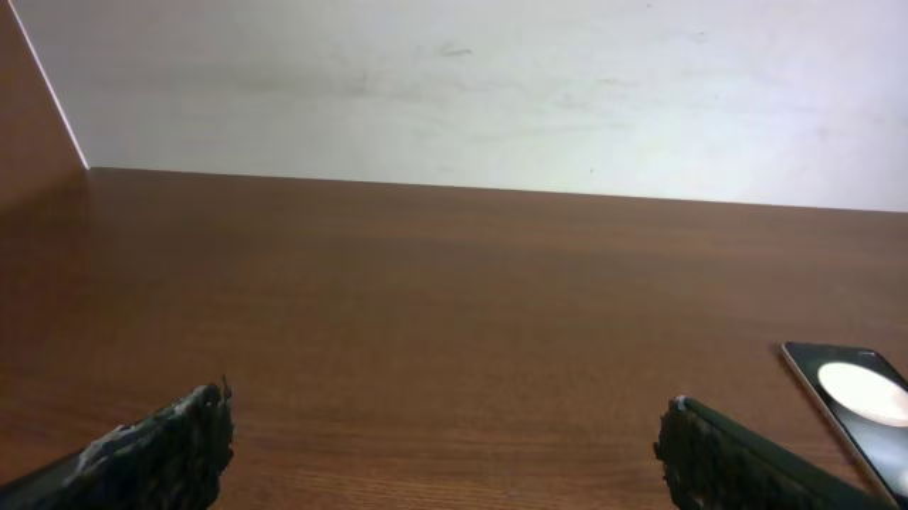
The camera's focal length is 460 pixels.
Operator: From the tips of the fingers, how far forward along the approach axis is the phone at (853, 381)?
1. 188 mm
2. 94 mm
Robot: 1.
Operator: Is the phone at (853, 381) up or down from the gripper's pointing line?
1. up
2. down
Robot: 2.
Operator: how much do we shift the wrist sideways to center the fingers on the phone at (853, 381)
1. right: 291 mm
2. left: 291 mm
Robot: 1.
